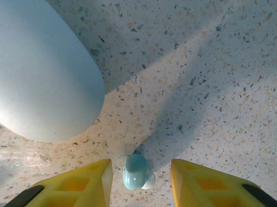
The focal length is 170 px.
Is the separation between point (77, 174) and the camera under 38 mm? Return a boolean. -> False
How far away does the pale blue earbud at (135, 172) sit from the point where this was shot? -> 96 mm.
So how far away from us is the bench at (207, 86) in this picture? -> 114 mm.
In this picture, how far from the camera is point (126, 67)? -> 93 mm.
